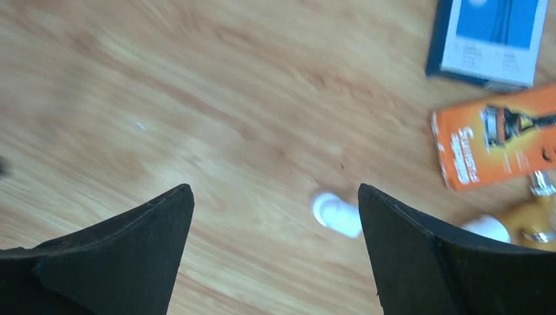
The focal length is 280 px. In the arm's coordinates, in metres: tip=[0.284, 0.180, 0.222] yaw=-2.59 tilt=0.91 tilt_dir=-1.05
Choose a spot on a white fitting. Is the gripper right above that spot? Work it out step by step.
White fitting: at (336, 214)
Spot straight below the gripper: (265, 176)
Error right in the image ≈ 0.075 m
Error up in the image ≈ -0.040 m
Image right, in the arm's axes = (cos(yaw), sin(yaw)) = (cos(-2.59), sin(-2.59)) = (-0.852, -0.524)
Image up, in the arm's axes = (-sin(yaw), cos(yaw)) = (0.524, -0.852)
Move = error right × image right + error up × image up = 0.075 × (-0.852, -0.524) + (-0.040) × (0.524, -0.852) = (-0.085, -0.005) m
Goal = tip + move = (0.284, 0.180) + (-0.085, -0.005) = (0.199, 0.175) m
Distance to move = √((-0.085)² + (-0.005)²) = 0.085 m
Lined up (within 0.02 m)? 0.085 ≥ 0.02, so no
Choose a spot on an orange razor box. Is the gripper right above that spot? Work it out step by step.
Orange razor box: at (495, 132)
Spot straight below the gripper: (265, 176)
Error right in the image ≈ 0.277 m
Error up in the image ≈ 0.051 m
Image right, in the arm's axes = (cos(yaw), sin(yaw)) = (cos(-2.59), sin(-2.59)) = (-0.852, -0.524)
Image up, in the arm's axes = (-sin(yaw), cos(yaw)) = (0.524, -0.852)
Move = error right × image right + error up × image up = 0.277 × (-0.852, -0.524) + 0.051 × (0.524, -0.852) = (-0.209, -0.189) m
Goal = tip + move = (0.284, 0.180) + (-0.209, -0.189) = (0.075, -0.009) m
Distance to move = √((-0.209)² + (-0.189)²) = 0.282 m
Lined up (within 0.02 m)? 0.282 ≥ 0.02, so no
